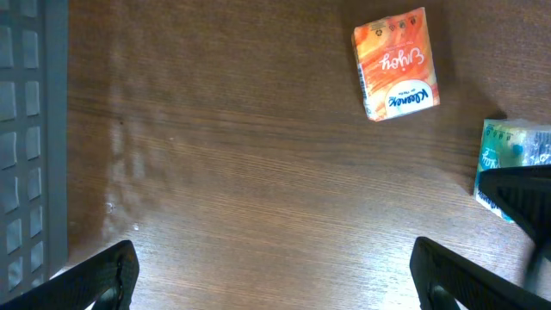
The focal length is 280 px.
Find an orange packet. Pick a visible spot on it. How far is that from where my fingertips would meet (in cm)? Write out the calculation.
Where the fingertips would meet: at (273, 255), depth: about 9.5 cm
Orange packet: at (391, 42), depth: about 21.1 cm
Ahead = object depth - fingertip depth = 21.1 - 9.5 = 11.6 cm
Right of the fingertips: about 8.8 cm
Down from the fingertips: about -12.0 cm
Total distance = sqrt(ahead^2 + right^2 + down^2) = sqrt(11.6^2 + 8.8^2 + (-12.0)^2) = 18.9 cm
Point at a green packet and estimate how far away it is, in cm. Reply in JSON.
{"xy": [515, 145], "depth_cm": 21.1}
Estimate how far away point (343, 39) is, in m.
0.239
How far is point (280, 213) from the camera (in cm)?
28.3
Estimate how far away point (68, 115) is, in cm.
27.3
